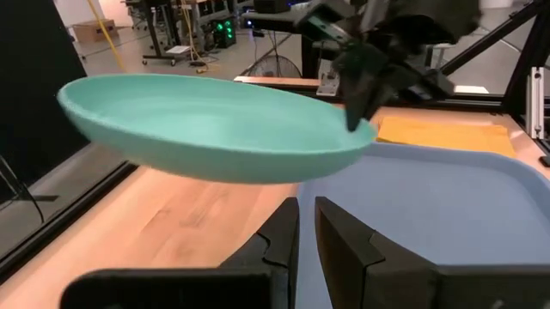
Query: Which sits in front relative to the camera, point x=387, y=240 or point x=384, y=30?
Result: point x=387, y=240
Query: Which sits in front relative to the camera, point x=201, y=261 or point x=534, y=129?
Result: point x=201, y=261
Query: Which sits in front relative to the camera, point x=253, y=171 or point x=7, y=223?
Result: point x=253, y=171
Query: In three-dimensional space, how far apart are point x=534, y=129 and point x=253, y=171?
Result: 65.6 centimeters
